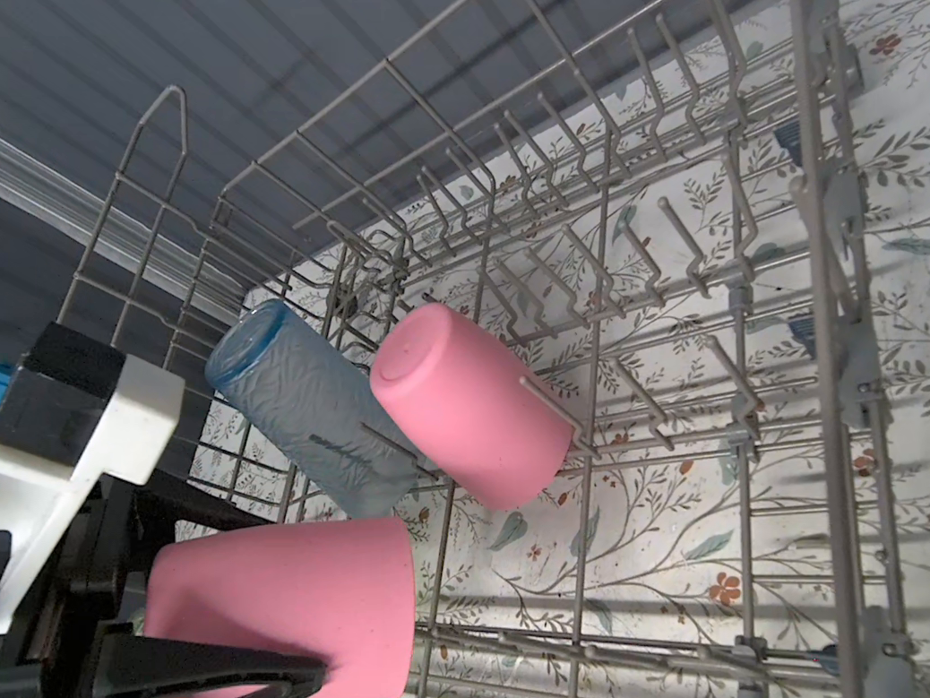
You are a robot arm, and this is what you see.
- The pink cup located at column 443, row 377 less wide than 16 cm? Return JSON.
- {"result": true}
